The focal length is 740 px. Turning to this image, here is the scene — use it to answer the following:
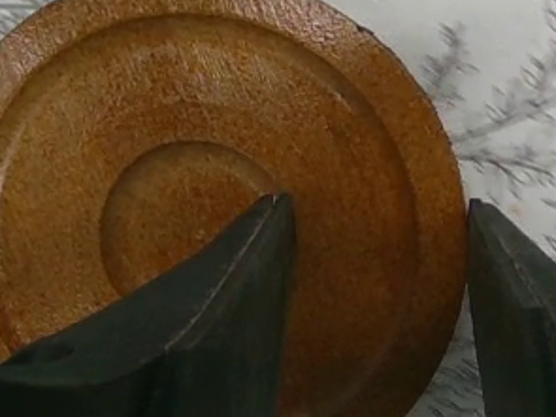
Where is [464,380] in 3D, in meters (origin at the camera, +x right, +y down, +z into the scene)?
(0.040, 0.037, 0.160)

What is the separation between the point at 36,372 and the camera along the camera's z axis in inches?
2.77

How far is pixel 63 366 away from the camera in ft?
0.244

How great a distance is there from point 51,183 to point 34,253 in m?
0.015

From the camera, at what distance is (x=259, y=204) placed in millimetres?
143

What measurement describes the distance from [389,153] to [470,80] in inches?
0.93

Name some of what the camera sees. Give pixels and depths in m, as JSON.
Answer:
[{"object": "coaster", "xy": [157, 161], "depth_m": 0.149}]

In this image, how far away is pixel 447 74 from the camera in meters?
0.146

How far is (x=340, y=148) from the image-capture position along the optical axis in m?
0.143

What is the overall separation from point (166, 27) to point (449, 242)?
2.68 inches

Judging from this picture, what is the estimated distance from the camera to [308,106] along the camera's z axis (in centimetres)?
14.2

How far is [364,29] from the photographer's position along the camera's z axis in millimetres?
139

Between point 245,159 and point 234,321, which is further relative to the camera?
point 245,159

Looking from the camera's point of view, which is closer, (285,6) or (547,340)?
(547,340)

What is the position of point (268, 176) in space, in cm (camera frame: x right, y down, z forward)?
(-0.2, -0.6, 14.7)

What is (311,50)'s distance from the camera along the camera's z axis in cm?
13.7

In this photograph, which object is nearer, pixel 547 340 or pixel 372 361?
pixel 547 340

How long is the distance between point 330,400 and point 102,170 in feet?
0.212
